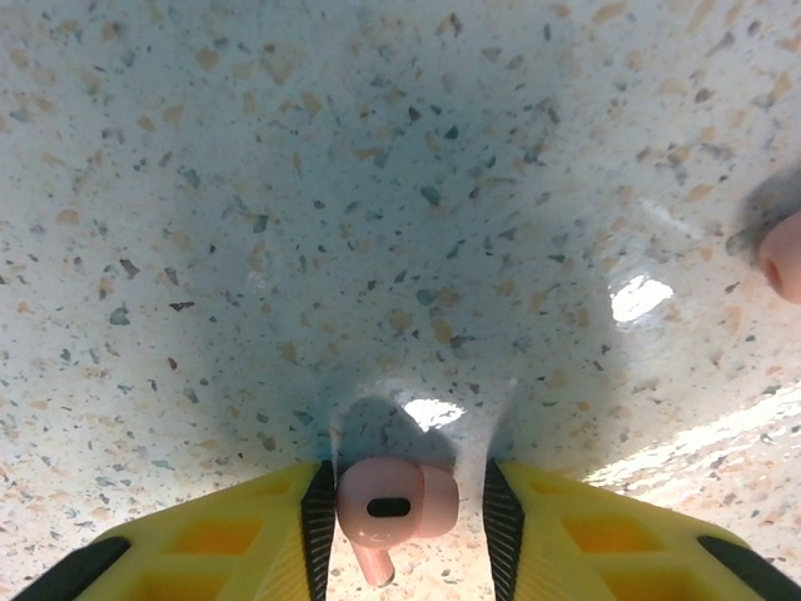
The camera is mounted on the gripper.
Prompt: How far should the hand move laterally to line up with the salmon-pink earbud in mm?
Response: 5 left

